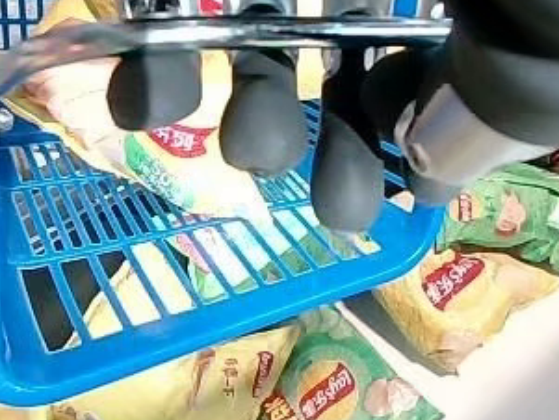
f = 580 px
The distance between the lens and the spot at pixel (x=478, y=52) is 76 millimeters.
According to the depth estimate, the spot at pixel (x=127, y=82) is 109 millimeters from the camera.
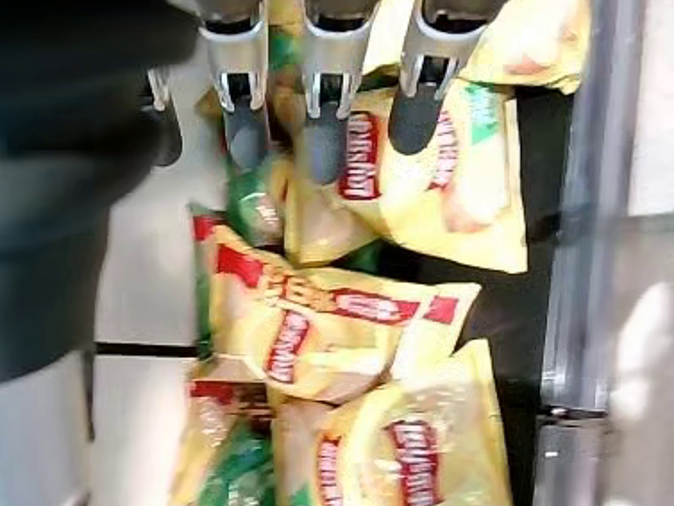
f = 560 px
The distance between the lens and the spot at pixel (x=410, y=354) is 449 millimeters.
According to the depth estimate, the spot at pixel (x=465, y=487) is 398 millimeters from the camera.
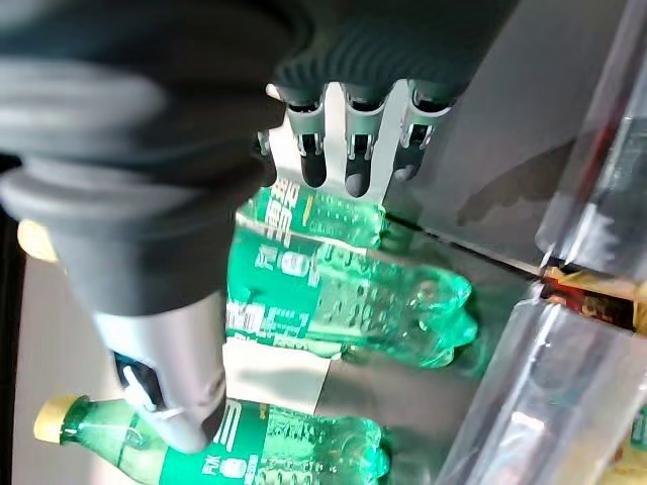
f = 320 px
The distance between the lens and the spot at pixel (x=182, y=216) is 54 millimeters.
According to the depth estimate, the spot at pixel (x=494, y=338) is 163 millimeters from the camera.
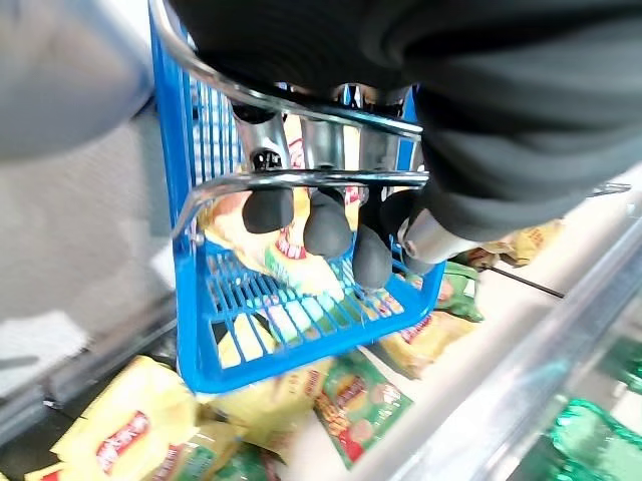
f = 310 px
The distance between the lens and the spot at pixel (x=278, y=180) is 101 millimeters.
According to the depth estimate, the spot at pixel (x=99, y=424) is 435 millimeters from the camera.
